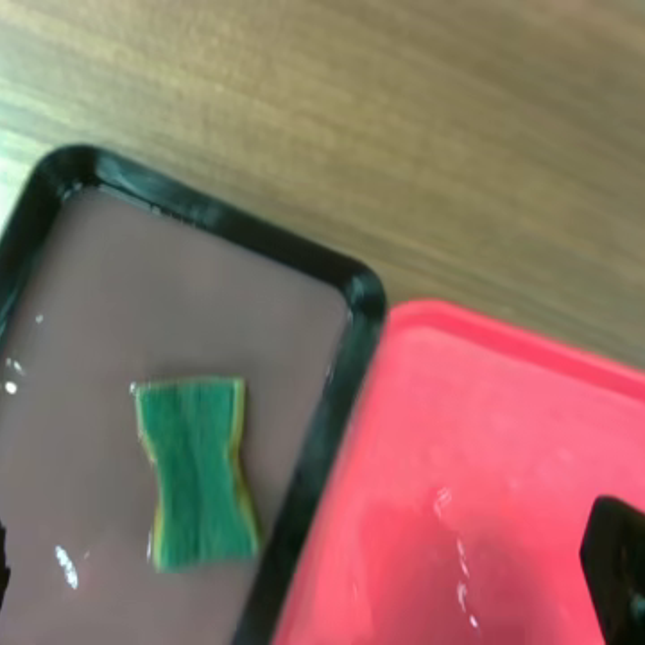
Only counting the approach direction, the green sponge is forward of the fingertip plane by 15.4 centimetres.
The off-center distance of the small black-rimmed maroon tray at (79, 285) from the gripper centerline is 11.4 centimetres left.
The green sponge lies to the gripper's left.
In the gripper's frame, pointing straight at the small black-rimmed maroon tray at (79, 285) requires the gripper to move down.
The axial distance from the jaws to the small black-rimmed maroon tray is 21.3 centimetres.
